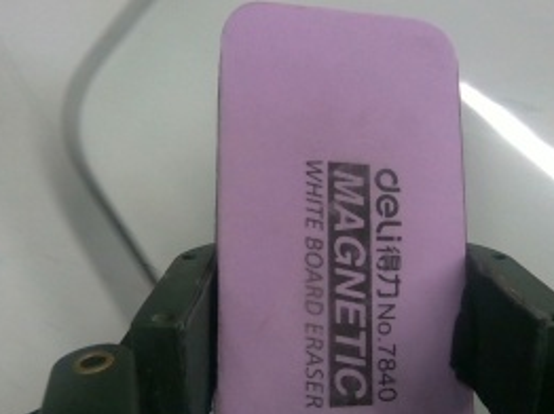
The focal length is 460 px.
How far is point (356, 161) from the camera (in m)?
0.086
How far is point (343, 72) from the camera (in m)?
0.087
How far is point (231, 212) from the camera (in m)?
0.082
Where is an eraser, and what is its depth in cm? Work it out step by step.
Pixel: (364, 163)
Edge pixels: (218, 255), (464, 255)
Apparent size = 464 - 218 = 246 px
True size ≈ 4.7 cm
Distance = focal length × true size / apparent size = 460 × 4.7 / 246 = 8.8 cm
